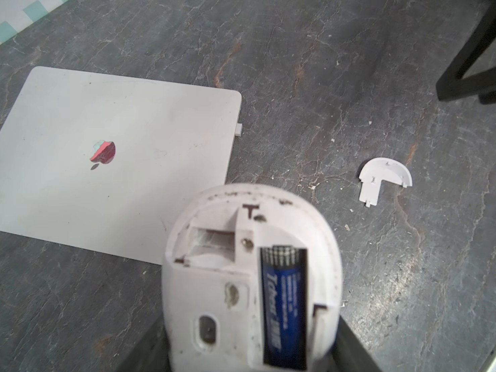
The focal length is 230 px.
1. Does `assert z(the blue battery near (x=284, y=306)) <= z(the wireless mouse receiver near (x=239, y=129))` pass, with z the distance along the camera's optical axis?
yes
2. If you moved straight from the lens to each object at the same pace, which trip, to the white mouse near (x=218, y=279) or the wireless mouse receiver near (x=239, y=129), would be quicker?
the white mouse
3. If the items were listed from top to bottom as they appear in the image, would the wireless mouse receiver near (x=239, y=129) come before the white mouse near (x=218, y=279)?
yes
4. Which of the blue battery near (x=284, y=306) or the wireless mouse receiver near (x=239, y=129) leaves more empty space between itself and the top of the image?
the blue battery
